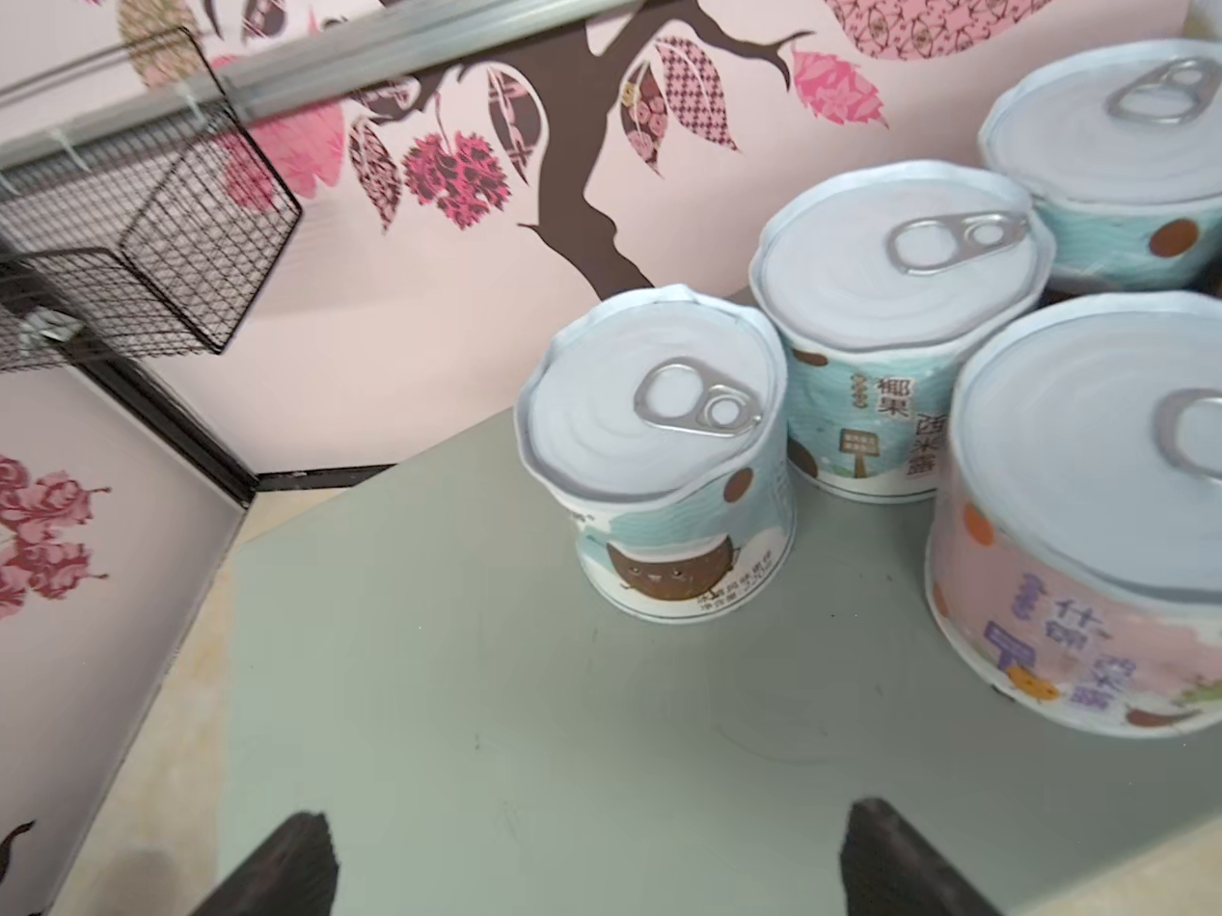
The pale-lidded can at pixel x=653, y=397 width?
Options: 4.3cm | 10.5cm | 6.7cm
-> 6.7cm
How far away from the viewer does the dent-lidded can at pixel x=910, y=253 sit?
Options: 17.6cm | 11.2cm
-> 17.6cm
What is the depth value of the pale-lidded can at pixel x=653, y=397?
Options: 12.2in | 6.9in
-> 6.9in
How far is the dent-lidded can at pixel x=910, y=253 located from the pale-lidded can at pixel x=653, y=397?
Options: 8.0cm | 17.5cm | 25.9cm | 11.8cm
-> 8.0cm
